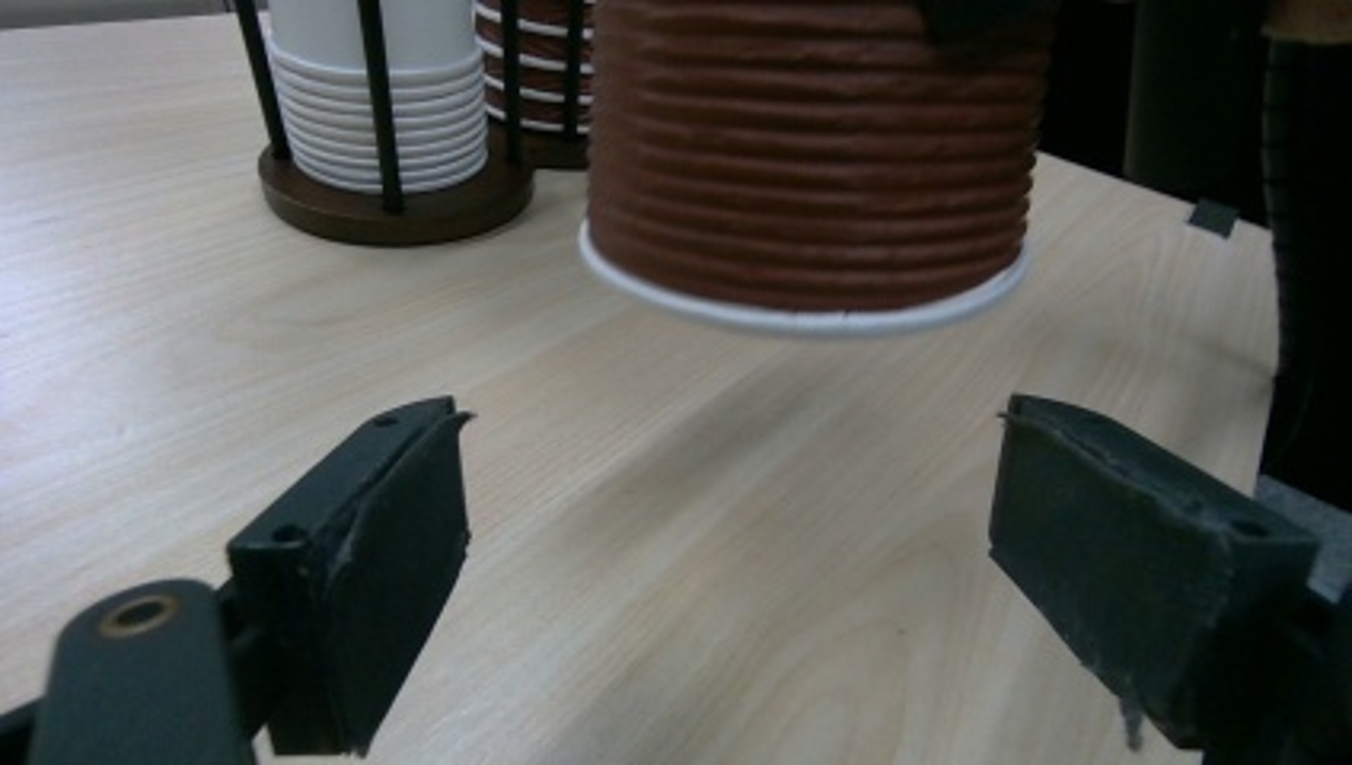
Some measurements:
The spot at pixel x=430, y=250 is 0 in above the table.
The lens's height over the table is 5 in.
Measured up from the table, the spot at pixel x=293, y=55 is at 2 in.
